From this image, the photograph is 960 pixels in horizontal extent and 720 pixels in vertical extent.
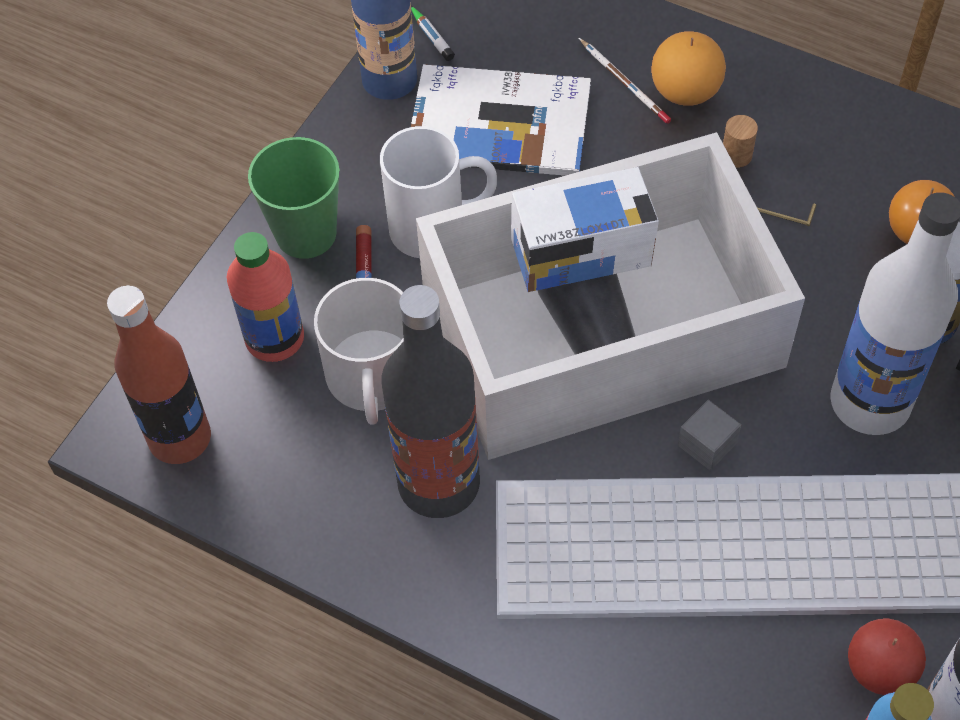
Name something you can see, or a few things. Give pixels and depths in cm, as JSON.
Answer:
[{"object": "bottle", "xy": [899, 325], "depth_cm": 131.8}, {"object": "mug", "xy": [358, 333], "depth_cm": 154.2}]

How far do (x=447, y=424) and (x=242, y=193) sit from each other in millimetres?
1219

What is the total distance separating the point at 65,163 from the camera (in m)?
2.468

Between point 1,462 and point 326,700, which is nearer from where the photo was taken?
point 326,700

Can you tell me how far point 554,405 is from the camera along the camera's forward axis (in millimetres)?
1425

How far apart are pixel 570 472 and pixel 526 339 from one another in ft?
0.485

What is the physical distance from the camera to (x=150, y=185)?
2442 mm

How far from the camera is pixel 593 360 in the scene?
4.541 feet

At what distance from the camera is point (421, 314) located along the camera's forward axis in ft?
3.931

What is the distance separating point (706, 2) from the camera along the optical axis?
8.551ft

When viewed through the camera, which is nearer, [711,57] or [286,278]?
[286,278]

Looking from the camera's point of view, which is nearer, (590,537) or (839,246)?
(590,537)

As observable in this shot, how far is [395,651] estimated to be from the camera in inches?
80.38

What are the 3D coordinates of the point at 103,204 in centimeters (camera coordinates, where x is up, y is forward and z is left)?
(23.7, 242.5, 57.4)

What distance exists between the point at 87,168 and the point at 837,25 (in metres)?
1.217

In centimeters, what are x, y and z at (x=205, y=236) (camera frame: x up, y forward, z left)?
(18.6, 238.9, 41.3)

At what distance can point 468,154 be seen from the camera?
1.643 metres

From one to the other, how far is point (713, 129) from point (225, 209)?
979mm
